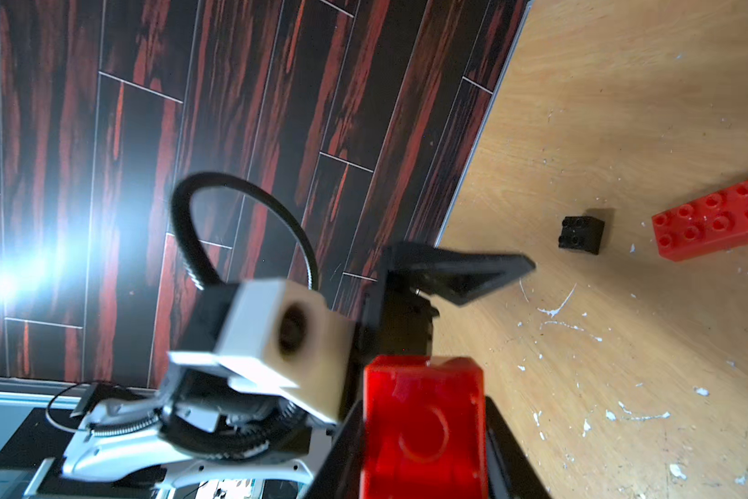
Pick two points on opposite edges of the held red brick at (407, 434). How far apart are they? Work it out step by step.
Actual size ≈ 3.0 cm
Endpoints: (365, 434), (485, 435)
Apparent size = √((485 - 365)² + (435 - 434)²) = 120 px
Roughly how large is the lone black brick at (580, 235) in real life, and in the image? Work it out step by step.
Actual size ≈ 3.3 cm
Endpoints: (578, 251), (584, 215)
Apparent size = √((584 - 578)² + (251 - 215)²) = 36 px
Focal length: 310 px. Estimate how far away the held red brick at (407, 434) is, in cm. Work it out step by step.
Depth = focal length × actual size / apparent size = 310 × 3.0 / 120 = 7.8 cm
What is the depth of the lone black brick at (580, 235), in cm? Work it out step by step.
Depth = focal length × actual size / apparent size = 310 × 3.3 / 36 = 28.4 cm
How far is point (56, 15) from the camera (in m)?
0.471
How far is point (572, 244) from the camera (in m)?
0.300
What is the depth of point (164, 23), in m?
0.496
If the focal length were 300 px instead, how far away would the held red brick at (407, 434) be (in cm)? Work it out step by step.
Depth = focal length × actual size / apparent size = 300 × 3.0 / 120 = 7.5 cm
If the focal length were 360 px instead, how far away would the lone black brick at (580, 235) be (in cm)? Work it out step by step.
Depth = focal length × actual size / apparent size = 360 × 3.3 / 36 = 33.0 cm
